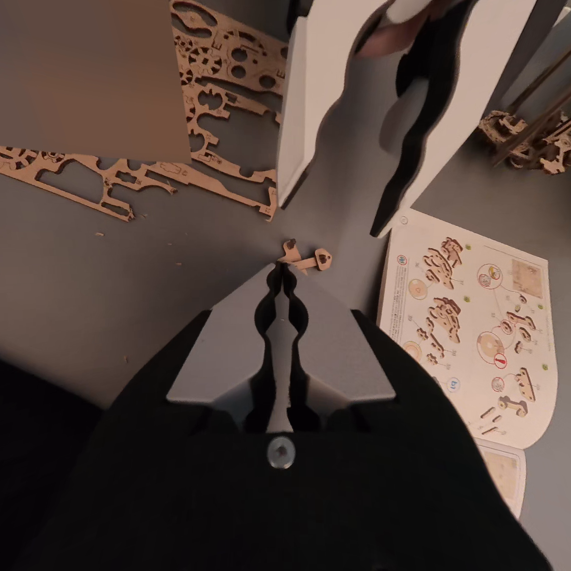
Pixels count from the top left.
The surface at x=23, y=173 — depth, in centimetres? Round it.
15 centimetres
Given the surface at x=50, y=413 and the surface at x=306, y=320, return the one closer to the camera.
the surface at x=306, y=320
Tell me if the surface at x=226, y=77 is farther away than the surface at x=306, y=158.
yep
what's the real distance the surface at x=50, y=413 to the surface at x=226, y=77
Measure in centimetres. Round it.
24 centimetres
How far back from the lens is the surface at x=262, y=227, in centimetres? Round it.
17 centimetres
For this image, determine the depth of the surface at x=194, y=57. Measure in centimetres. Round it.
17 centimetres
